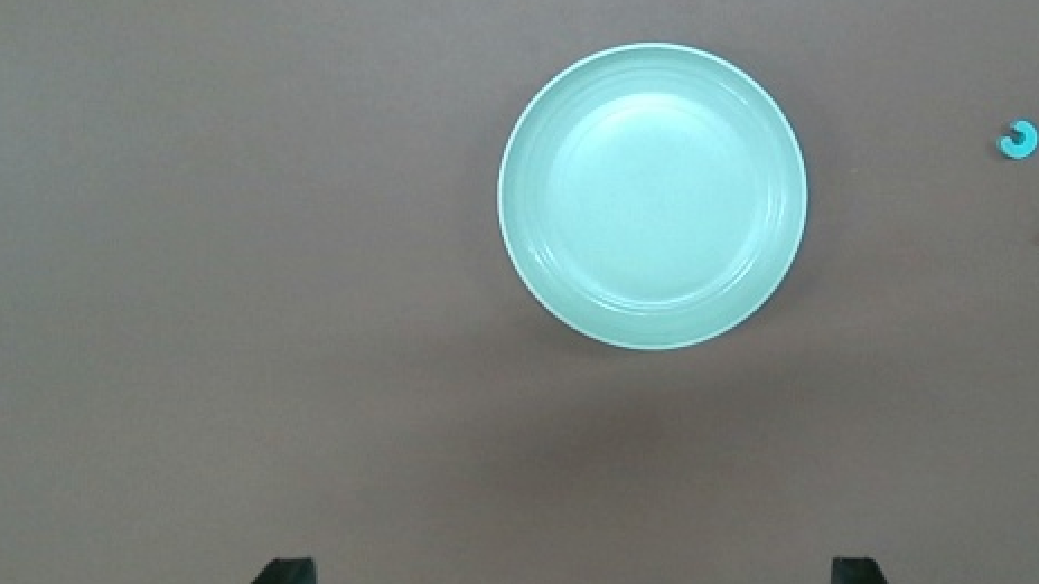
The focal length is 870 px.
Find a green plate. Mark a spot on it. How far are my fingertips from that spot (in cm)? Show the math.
Where the fingertips would meet: pixel (577, 577), depth ~ 16.4 cm
Green plate: pixel (652, 171), depth ~ 57.3 cm
Ahead = object depth - fingertip depth = 57.3 - 16.4 = 40.9 cm
Right of the fingertips ~ 2.4 cm
Down from the fingertips ~ -11.4 cm
Straight-line distance = sqrt(ahead**2 + right**2 + down**2) = sqrt(40.9**2 + 2.4**2 + (-11.4)**2) = 42.5 cm
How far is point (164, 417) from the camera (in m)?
0.60
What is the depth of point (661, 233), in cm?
57.8
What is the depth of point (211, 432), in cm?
60.0
